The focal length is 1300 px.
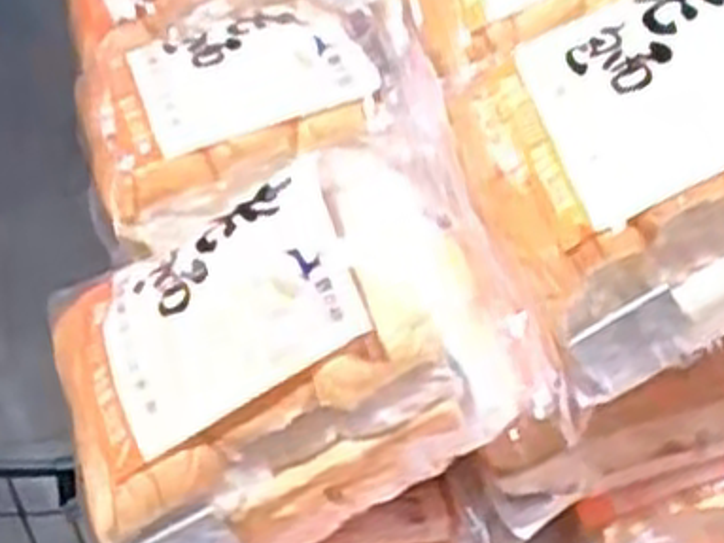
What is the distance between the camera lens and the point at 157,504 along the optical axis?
57.4 centimetres

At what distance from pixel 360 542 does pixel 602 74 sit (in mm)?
251

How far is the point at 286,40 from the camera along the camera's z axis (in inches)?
28.77

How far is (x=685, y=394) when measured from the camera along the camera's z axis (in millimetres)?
643

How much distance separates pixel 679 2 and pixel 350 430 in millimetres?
238

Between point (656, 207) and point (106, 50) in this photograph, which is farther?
point (106, 50)

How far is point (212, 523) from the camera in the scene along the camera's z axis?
1.905ft

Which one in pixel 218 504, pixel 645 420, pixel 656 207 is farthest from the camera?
pixel 645 420

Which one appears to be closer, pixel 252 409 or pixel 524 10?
pixel 252 409

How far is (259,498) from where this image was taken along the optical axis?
1.946 ft

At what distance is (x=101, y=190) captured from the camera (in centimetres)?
73.0

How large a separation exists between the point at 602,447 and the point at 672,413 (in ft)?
0.13

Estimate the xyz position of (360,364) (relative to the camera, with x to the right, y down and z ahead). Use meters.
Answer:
(-0.001, 0.040, 0.563)

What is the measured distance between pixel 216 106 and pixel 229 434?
0.22m

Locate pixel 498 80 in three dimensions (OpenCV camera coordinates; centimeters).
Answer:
(6.4, -8.9, 61.4)

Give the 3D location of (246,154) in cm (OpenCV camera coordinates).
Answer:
(-6.2, -6.3, 71.0)

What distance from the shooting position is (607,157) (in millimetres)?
534

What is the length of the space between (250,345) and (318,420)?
49mm

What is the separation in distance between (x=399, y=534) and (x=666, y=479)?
0.460 feet

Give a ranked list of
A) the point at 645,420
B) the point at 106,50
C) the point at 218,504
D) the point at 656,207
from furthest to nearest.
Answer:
the point at 106,50 > the point at 645,420 > the point at 218,504 > the point at 656,207

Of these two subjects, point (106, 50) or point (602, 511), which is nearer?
point (602, 511)

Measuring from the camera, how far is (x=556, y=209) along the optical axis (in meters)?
0.54

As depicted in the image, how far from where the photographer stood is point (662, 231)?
1.761 ft
